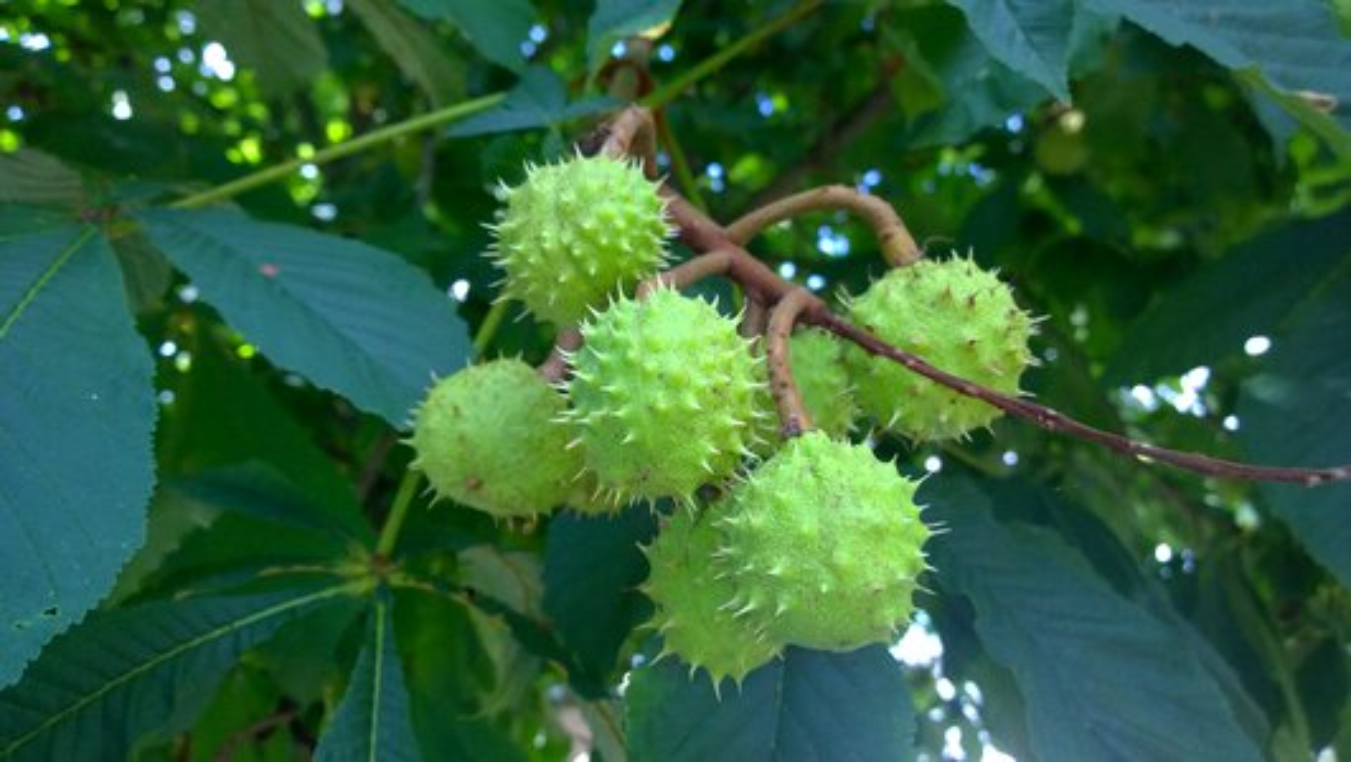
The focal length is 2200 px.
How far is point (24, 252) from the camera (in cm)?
56.2
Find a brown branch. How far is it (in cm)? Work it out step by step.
Location: (829, 201)
Edge pixels: (730, 224), (907, 229)
Span in the image = √((907 − 730)² + (229 − 224)²) = 177 px
True span ≈ 4.5 cm
Distance = focal length × true span / span in the image = 2200 × 4.5 / 177 = 55.9 cm
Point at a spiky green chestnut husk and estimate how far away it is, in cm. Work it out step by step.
Location: (824, 547)
Edge pixels: (806, 435), (839, 648)
Span in the image = √((839 − 806)² + (648 − 435)²) = 216 px
True span ≈ 4.7 cm
Distance = focal length × true span / span in the image = 2200 × 4.7 / 216 = 47.9 cm
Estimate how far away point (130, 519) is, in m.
0.50
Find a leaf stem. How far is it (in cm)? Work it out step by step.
Location: (339, 151)
Edge pixels: (171, 207), (504, 95)
Span in the image = √((504 − 171)² + (207 − 95)²) = 351 px
True span ≈ 10.3 cm
Distance = focal length × true span / span in the image = 2200 × 10.3 / 351 = 64.6 cm
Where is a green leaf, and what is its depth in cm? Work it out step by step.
Location: (321, 306)
Edge pixels: (143, 214), (455, 369)
Span in the image = √((455 − 143)² + (369 − 214)²) = 348 px
True span ≈ 9.3 cm
Distance = focal length × true span / span in the image = 2200 × 9.3 / 348 = 58.8 cm
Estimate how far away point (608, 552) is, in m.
0.64
